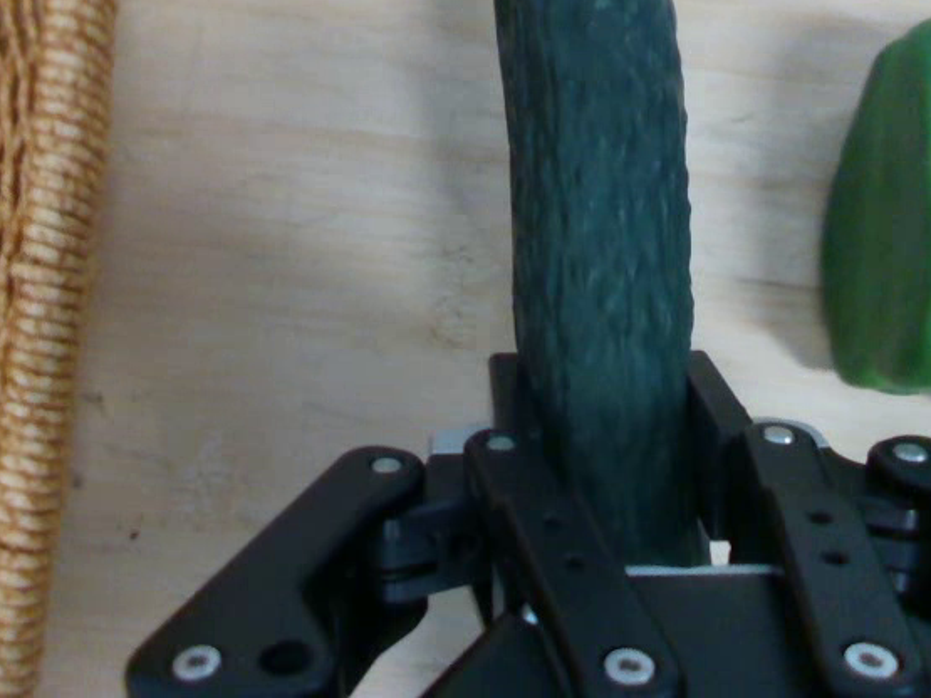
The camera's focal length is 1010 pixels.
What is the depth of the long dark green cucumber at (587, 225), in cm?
17.0
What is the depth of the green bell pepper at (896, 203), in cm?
20.8
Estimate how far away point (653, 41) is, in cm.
16.6
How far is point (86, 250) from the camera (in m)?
0.17
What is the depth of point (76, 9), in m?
0.16
